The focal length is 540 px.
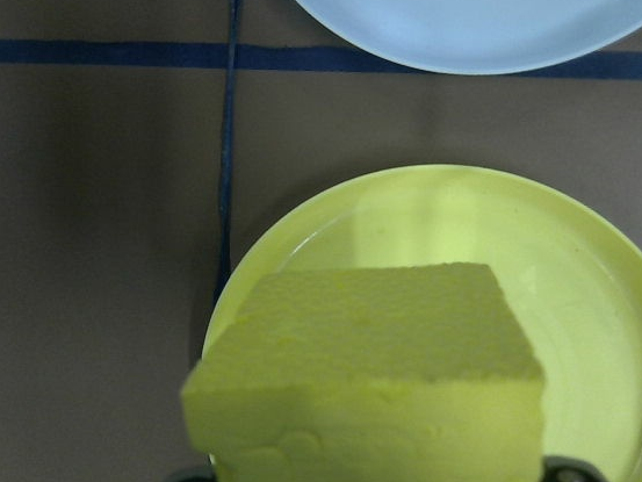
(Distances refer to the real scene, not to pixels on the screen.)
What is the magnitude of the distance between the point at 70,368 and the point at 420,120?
20.1 cm

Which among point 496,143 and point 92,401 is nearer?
point 496,143

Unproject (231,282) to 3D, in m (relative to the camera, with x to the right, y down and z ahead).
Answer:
(-0.038, 0.018, 0.230)

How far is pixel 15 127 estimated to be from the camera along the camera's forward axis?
0.828 feet

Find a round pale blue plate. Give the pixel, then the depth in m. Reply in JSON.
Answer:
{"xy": [474, 7], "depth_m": 0.206}

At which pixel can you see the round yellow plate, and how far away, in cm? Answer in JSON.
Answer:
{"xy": [589, 315], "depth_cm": 21.3}

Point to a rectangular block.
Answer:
(368, 385)

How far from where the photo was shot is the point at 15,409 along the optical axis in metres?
0.273

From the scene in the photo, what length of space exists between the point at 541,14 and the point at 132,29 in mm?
170

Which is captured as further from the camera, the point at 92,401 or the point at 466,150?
the point at 92,401

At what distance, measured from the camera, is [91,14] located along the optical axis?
239mm

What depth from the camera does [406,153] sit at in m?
0.221

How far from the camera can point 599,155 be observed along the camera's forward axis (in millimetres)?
208

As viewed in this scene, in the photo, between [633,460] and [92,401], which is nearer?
[633,460]

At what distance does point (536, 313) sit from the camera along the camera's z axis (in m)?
0.217

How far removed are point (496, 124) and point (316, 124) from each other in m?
0.074

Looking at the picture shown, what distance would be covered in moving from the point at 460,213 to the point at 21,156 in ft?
0.662

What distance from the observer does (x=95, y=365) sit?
26.0 centimetres

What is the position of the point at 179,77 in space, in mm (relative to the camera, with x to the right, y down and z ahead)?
(-61, -71, 234)

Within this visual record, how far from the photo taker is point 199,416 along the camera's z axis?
10.6 cm
